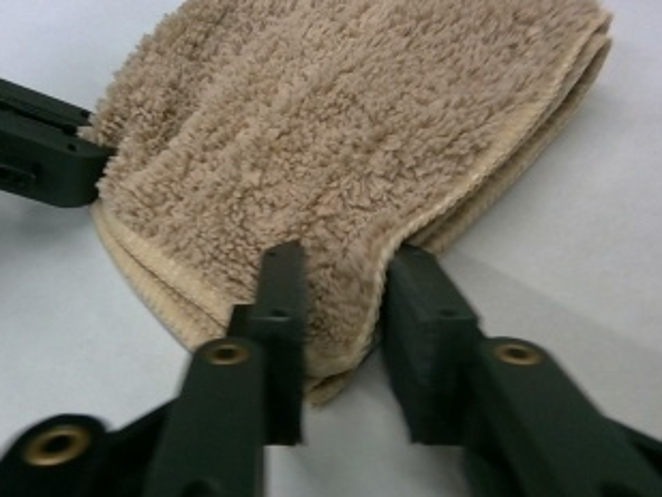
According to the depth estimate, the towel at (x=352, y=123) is 118 mm from the camera.
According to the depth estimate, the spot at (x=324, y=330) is 94 mm from the camera.
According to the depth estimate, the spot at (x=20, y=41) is 233 mm from the camera.
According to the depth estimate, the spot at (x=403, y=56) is 124 mm from the camera.
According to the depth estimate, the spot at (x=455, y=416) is 75 mm from the camera.
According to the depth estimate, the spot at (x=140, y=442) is 61 mm from the camera.
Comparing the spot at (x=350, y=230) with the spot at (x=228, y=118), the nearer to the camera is the spot at (x=350, y=230).
